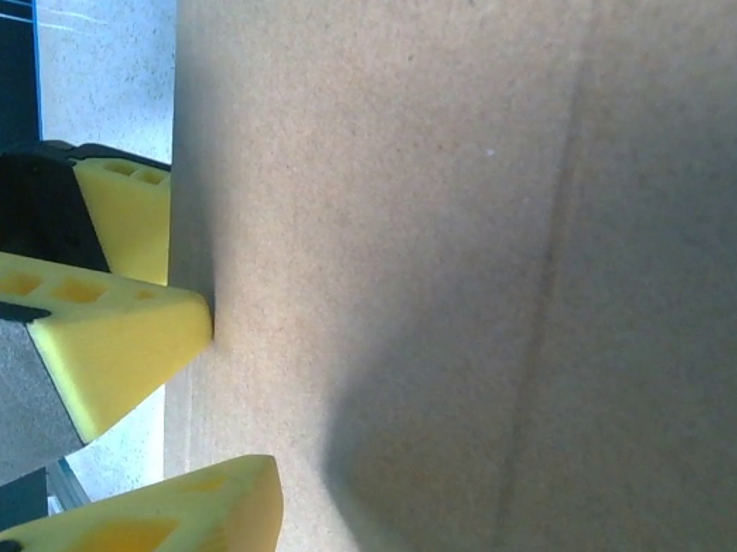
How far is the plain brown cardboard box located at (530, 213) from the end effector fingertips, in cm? roughly 5.0 cm
